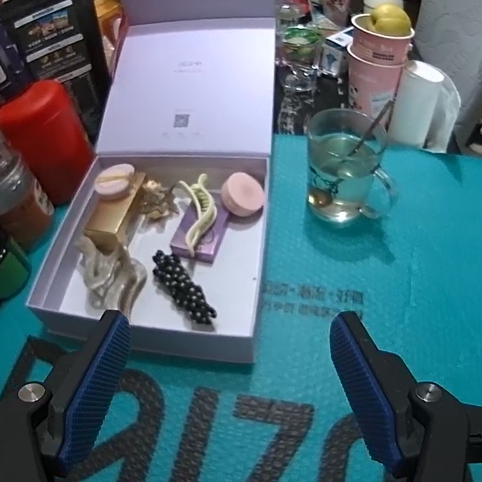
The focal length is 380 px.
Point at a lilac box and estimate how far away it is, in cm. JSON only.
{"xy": [188, 108], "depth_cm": 45.2}
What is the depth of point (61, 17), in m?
0.427
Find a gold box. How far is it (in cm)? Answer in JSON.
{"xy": [107, 227], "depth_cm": 39.6}
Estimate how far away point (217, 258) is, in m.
0.406
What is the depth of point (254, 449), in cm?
27.4
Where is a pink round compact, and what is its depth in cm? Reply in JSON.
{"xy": [243, 197], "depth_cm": 41.9}
